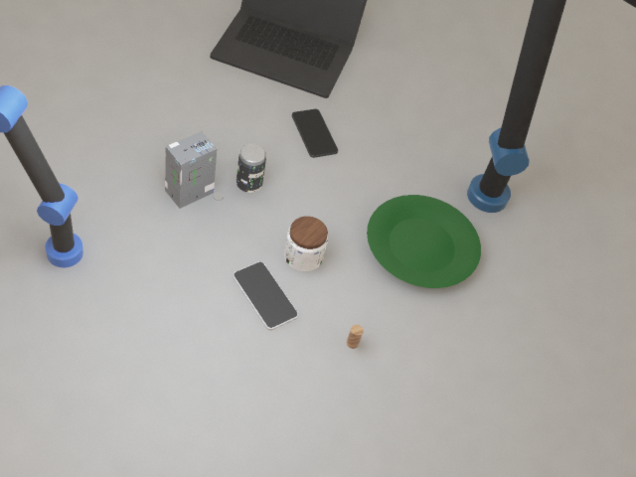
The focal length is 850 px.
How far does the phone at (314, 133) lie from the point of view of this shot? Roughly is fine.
7 feet
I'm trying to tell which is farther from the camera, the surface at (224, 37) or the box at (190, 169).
the surface at (224, 37)
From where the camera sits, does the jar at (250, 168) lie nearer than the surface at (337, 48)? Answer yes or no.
yes
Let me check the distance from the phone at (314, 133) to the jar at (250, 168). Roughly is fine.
1 foot
